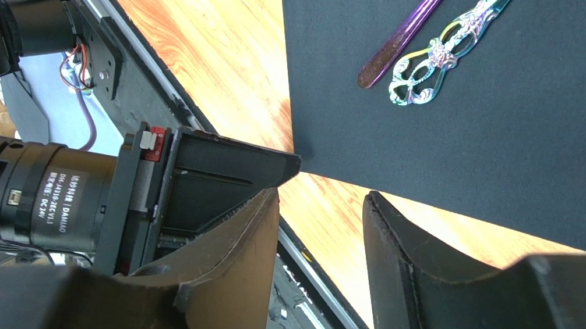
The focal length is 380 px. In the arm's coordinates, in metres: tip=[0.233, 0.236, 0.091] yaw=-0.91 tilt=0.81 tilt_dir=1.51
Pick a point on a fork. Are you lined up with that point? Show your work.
Fork: at (420, 14)
Going straight down, the gripper lands at: (410, 141)
Offset right in the picture ~ 0.002 m
Offset up in the picture ~ 0.067 m
Picture right, in the arm's axes = (cos(yaw), sin(yaw)) = (cos(-0.91), sin(-0.91)) = (0.614, -0.790)
Picture up, in the arm's axes = (-sin(yaw), cos(yaw)) = (0.790, 0.614)
Move = offset right * picture right + offset up * picture up = 0.002 * (0.614, -0.790) + 0.067 * (0.790, 0.614) = (0.054, 0.040) m
Goal = tip + move = (0.233, 0.236) + (0.054, 0.040) = (0.287, 0.276) m
Length of the move = sqrt(0.054**2 + 0.040**2) = 0.067 m
Lined up (within 0.02 m)? 0.067 >= 0.02, so no
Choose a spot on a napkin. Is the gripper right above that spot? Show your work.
Napkin: at (521, 138)
Going straight down, the gripper lands at: (410, 141)
Offset right in the picture ~ 0.054 m
Offset up in the picture ~ 0.015 m
Picture right, in the arm's axes = (cos(yaw), sin(yaw)) = (cos(-0.91), sin(-0.91)) = (0.614, -0.790)
Picture up, in the arm's axes = (-sin(yaw), cos(yaw)) = (0.790, 0.614)
Move = offset right * picture right + offset up * picture up = 0.054 * (0.614, -0.790) + 0.015 * (0.790, 0.614) = (0.045, -0.033) m
Goal = tip + move = (0.233, 0.236) + (0.045, -0.033) = (0.278, 0.203) m
Length of the move = sqrt(0.045**2 + (-0.033)**2) = 0.056 m
Lined up (within 0.02 m)? 0.056 >= 0.02, so no
